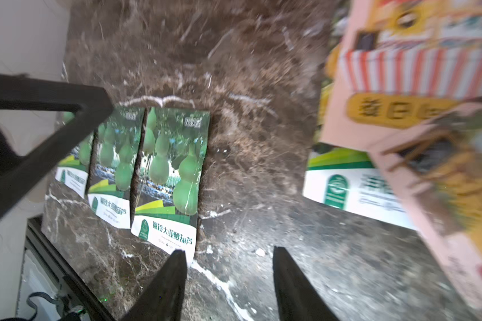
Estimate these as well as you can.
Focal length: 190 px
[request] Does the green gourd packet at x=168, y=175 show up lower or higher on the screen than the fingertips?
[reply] higher
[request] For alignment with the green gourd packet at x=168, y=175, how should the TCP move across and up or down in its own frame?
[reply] left: 80 mm, down: 52 mm
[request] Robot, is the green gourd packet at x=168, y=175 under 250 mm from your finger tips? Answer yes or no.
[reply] yes
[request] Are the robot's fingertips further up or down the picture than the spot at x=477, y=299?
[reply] up
